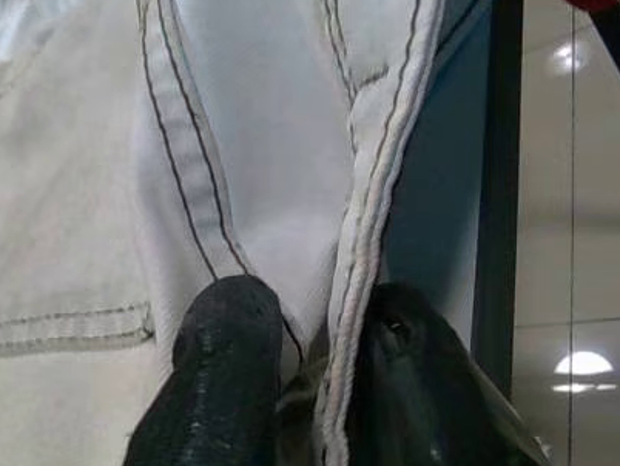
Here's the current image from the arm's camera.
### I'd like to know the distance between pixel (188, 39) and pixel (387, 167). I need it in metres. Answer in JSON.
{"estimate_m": 0.054}

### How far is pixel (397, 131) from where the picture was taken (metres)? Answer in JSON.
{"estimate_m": 0.088}

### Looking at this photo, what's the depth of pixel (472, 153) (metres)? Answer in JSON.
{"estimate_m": 0.141}

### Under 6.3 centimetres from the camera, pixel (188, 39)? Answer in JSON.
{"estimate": false}

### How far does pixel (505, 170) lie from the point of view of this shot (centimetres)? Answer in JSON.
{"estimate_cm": 14.4}

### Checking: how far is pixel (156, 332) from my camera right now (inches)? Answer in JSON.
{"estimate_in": 4.1}

